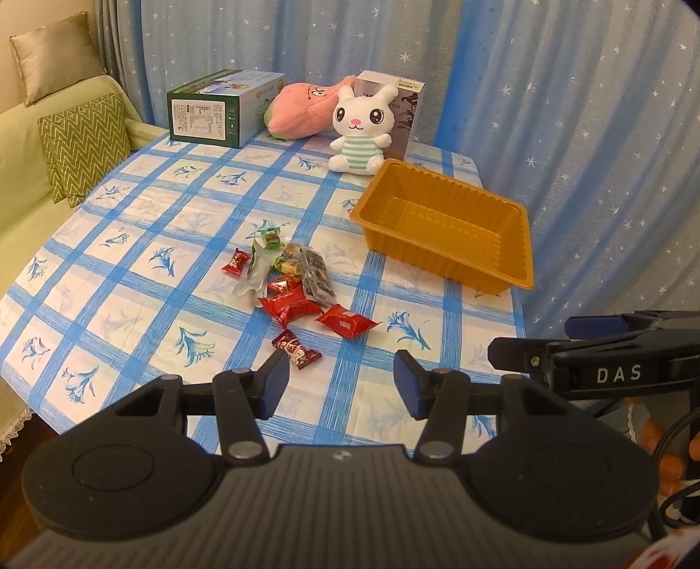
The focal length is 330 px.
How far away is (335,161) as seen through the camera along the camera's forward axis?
0.612 m

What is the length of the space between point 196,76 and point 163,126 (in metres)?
0.367

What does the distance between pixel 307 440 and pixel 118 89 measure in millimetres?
1644

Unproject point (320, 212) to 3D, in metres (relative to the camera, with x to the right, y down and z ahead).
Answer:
(-0.036, -0.111, 0.547)

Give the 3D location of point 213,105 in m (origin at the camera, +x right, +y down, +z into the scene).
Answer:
(-0.282, -0.377, 0.606)

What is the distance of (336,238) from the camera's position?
20.08 inches

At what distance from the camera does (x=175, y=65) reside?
1026mm

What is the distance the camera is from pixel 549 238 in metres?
0.802

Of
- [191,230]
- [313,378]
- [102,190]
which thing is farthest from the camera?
[102,190]

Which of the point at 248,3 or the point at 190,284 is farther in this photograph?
the point at 248,3

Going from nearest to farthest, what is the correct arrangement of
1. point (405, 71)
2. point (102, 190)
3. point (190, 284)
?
1. point (190, 284)
2. point (102, 190)
3. point (405, 71)

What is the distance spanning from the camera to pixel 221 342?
14.35 inches

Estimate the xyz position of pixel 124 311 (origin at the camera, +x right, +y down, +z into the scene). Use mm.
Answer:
(-291, 46, 367)

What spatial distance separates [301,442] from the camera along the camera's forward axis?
0.298 meters

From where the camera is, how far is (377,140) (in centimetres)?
58.6

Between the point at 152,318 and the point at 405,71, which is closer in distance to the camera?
the point at 152,318

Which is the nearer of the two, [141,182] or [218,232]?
[218,232]

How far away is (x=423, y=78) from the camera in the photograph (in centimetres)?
70.0

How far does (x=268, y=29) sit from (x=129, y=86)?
88.0cm

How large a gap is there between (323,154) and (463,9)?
1.731ft

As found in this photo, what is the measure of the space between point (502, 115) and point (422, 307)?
611 millimetres

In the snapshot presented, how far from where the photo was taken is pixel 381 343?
392mm

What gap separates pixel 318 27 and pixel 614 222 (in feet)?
3.325
